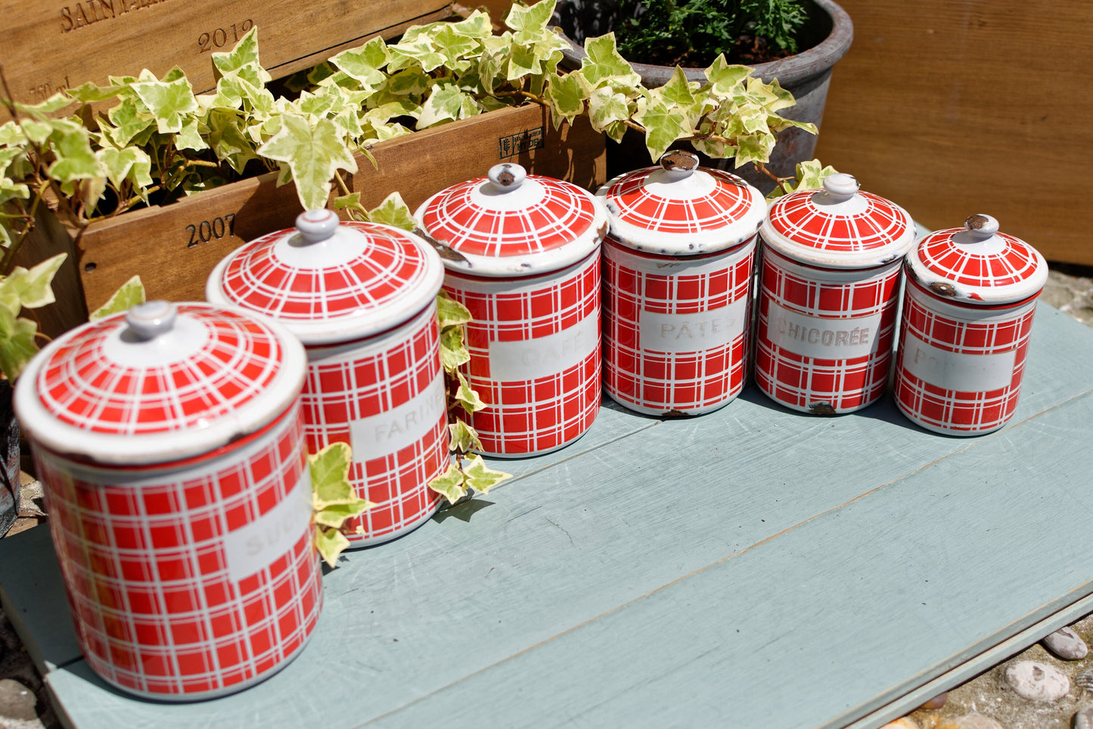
In this image, the depth of the wooden crate near (272, 206) is roughly 102.8 cm.
By my estimate, the white enamel lid near (159, 382) is 81.4 cm from the camera.
By my estimate, the spot at (562, 234) is 99.4 cm from the camera.
The spot at (908, 490) is at a depth of 104.4 cm.
